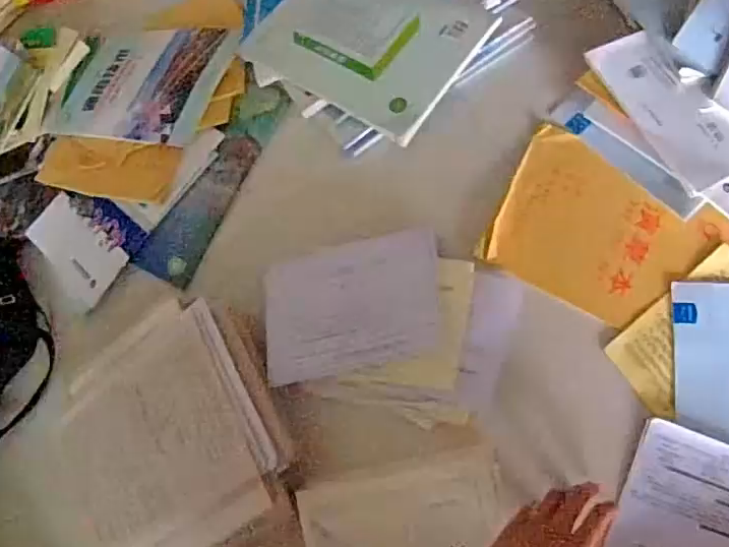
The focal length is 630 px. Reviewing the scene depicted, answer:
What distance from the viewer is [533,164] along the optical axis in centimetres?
69.4

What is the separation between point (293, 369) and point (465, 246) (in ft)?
0.750

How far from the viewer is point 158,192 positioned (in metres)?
0.817

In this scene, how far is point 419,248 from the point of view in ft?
2.239

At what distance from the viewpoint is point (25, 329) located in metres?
0.799

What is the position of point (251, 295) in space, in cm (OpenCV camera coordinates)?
(-13.1, 2.4, 72.2)

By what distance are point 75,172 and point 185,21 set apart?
287 mm

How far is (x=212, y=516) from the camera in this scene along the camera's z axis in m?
0.614

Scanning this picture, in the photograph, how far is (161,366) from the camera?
0.675 meters

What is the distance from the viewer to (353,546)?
60.4cm

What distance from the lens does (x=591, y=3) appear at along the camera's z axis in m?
0.740

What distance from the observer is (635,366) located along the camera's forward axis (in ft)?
1.967

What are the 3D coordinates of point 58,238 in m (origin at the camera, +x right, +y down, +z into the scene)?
(-0.448, -0.066, 0.840)

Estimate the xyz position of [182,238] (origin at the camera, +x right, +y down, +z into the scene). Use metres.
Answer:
(-0.234, -0.050, 0.785)

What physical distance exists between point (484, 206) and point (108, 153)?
54.3 cm
